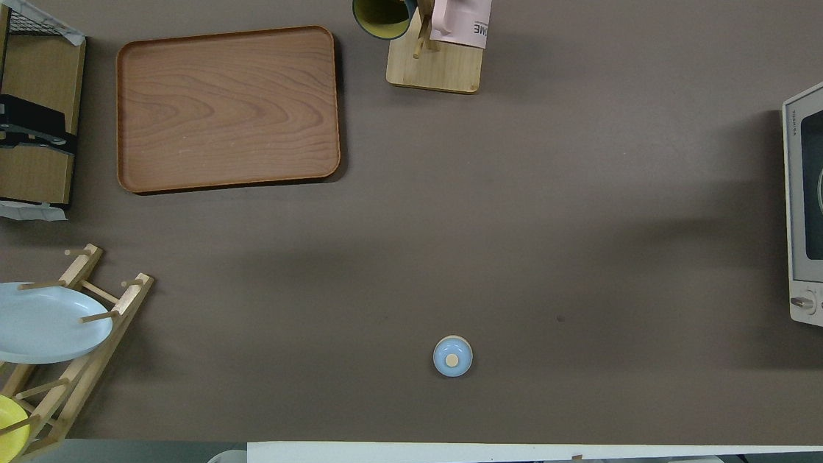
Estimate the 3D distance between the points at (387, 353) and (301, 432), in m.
0.186
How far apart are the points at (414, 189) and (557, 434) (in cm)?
46.8
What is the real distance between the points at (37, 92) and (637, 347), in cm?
109.9
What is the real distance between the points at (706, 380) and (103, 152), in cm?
108.6
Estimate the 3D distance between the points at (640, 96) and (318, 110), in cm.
55.7
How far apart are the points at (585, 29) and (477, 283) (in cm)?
48.0
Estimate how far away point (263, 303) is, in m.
0.836
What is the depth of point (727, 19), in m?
0.883
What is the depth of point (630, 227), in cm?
85.0
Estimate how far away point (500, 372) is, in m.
0.832
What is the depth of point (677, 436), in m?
0.818
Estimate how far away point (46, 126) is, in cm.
45.9
